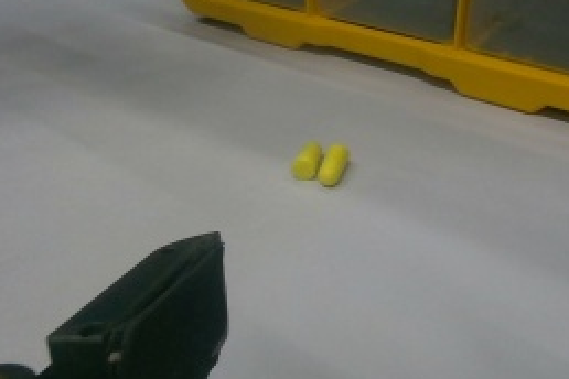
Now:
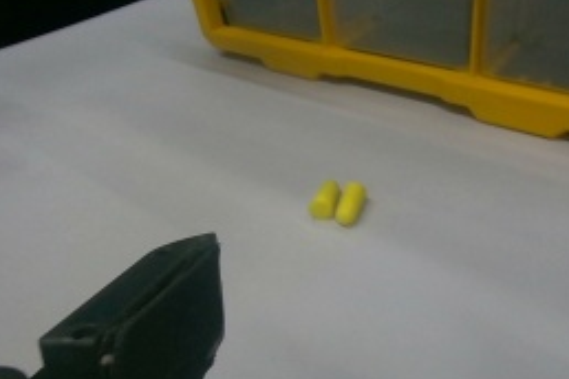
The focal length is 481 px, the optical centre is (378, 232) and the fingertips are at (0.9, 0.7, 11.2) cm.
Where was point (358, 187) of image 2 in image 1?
[341, 149]
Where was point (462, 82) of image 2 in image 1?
[445, 55]
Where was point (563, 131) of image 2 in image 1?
[543, 106]
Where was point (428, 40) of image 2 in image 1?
[413, 13]
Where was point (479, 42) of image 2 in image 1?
[464, 17]
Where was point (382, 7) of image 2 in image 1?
out of view
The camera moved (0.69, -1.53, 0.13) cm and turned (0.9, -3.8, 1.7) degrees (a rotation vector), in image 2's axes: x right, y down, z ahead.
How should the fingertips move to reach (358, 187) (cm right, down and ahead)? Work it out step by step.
Match in image 1: (341, 149)
Lens distortion: small
Without the rotation = (341, 149) rotated by (-0.9, 3.8, -1.7) degrees = (371, 158)
Shift in y = 158 - 187 = -29 px
Pixels from centre = 158 - 232 = -74 px
Depth = (focal length × move down - pixels from centre × move ahead) / shift = (481 × (-1.53) - (-74) × 0.13) / (-29) = (-735.93 - (-9.62)) / (-29) = -726.31 / (-29) = 25.0 cm
Right of the camera = (x - centre x) × depth / focal length = (358 - 378) × 25.0 / 481 = -1.0 cm
Down from the camera = (y - centre y) × depth / focal length = (187 - 232) × 25.0 / 481 = -2.3 cm
From the fingertips = (right, down, depth) - fingertips = (-1.0, -2.3, 25.0) - (0.9, 0.7, 11.2) = (-1.9, -3.0, 13.8) cm
Between the fingers? no
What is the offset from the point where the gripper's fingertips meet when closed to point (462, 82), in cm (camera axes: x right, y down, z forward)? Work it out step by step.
Match in image 1: (445, 55)
Lens distortion: small
Without the rotation = (445, 55) rotated by (-0.9, 3.8, -1.7) degrees = (472, 59)
Shift in y = 59 - 82 = -23 px
Pixels from centre = 59 - 232 = -173 px
Depth = (focal length × move down - pixels from centre × move ahead) / shift = (481 × (-1.53) - (-173) × 0.13) / (-23) = (-735.93 - (-22.49)) / (-23) = -713.44 / (-23) = 31.0 cm
Right of the camera = (x - centre x) × depth / focal length = (462 - 378) × 31.0 / 481 = 5.4 cm
Down from the camera = (y - centre y) × depth / focal length = (82 - 232) × 31.0 / 481 = -9.7 cm
From the fingertips = (right, down, depth) - fingertips = (5.4, -9.7, 31.0) - (0.9, 0.7, 11.2) = (4.5, -10.4, 19.8) cm
Between the fingers? no
